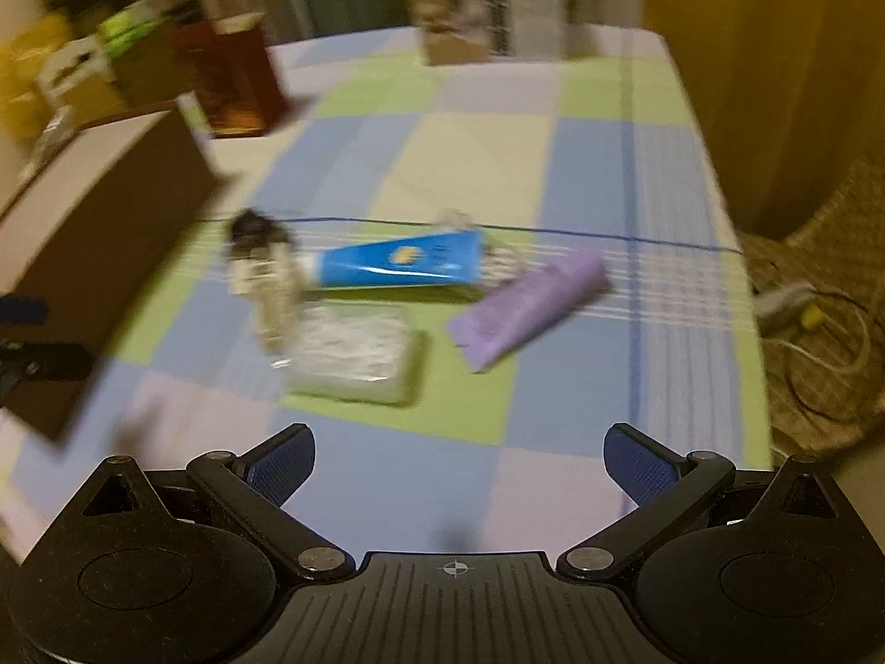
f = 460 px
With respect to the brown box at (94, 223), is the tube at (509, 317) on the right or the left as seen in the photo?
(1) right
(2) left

1

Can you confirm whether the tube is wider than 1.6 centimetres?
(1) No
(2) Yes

2

